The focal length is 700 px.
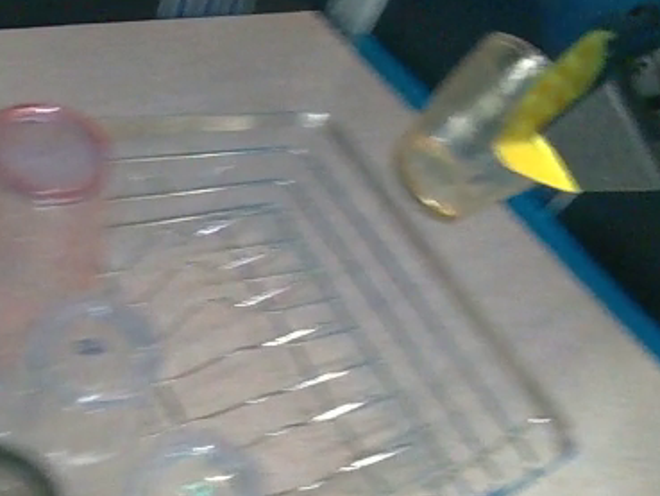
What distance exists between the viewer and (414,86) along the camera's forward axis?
3.024ft

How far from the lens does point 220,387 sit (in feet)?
1.548

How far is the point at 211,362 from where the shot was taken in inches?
19.04

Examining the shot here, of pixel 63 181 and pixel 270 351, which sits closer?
pixel 63 181

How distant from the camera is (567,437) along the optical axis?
23.46 inches

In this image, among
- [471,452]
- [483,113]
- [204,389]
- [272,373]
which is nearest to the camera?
[483,113]

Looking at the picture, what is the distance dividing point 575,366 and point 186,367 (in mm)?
378

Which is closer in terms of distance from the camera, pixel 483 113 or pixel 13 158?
pixel 13 158

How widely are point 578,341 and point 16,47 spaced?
0.592 m

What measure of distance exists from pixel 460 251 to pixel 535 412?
0.177 meters

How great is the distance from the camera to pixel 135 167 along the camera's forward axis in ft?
1.909

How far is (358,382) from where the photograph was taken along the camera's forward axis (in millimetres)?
533

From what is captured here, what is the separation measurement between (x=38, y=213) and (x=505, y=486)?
1.302 feet

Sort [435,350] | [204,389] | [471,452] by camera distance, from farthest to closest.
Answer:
[435,350] > [471,452] > [204,389]

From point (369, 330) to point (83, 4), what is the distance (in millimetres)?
419

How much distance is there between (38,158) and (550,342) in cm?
51.0

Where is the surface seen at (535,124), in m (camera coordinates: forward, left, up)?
(0.318, -0.087, 0.052)

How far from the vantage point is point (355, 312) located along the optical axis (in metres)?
0.583

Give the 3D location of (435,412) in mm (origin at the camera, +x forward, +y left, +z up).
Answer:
(547, -81, -128)

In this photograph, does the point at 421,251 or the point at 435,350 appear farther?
the point at 421,251

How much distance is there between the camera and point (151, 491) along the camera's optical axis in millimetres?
309

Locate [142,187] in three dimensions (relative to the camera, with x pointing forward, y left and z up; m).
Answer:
(0.569, 0.156, 0.051)

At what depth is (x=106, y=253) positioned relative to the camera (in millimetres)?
505
